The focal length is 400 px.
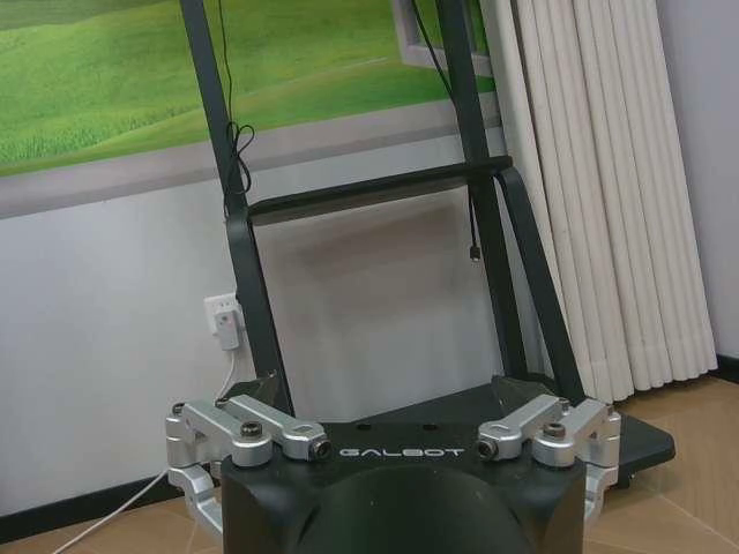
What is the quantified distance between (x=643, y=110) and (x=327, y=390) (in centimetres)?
85.0

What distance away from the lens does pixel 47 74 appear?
0.724 meters

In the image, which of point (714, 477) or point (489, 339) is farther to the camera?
point (489, 339)

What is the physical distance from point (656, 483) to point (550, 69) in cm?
72.9

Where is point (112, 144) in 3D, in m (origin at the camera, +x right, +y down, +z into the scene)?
(-0.480, -0.248, 0.746)

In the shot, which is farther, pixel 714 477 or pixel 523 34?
pixel 523 34

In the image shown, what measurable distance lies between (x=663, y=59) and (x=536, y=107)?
0.287m

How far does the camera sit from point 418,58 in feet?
2.658

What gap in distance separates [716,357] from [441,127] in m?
0.750

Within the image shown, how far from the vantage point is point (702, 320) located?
0.806 m

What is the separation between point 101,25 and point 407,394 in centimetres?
93.3

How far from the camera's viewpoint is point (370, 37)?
79.5 centimetres

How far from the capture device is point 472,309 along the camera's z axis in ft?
2.820

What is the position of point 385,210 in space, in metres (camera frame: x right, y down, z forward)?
(0.041, -0.133, 0.819)

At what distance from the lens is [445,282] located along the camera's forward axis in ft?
2.779

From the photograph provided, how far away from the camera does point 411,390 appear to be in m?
0.853

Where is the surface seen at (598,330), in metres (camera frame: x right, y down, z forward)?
(0.463, 0.110, 0.780)

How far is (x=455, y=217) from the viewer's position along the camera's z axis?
0.839 m

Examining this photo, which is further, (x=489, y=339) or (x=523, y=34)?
(x=489, y=339)

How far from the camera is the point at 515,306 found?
778 mm

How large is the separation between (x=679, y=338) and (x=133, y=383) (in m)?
1.106
